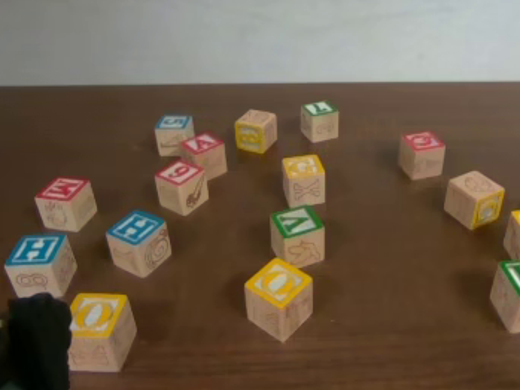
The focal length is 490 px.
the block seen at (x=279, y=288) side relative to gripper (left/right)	left
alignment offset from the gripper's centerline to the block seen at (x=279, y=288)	1.7 cm left, 13.0 cm down
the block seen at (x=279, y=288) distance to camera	28.8 cm
